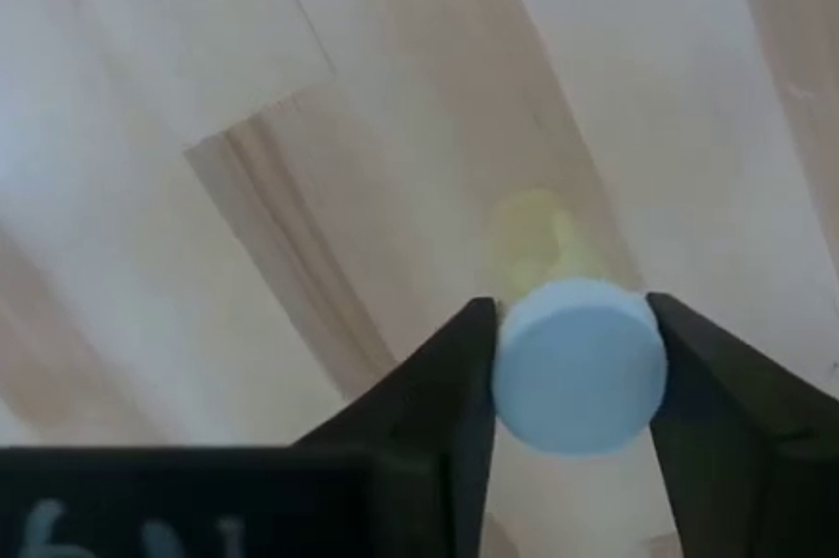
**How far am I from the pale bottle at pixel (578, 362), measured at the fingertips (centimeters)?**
about 2.4 cm

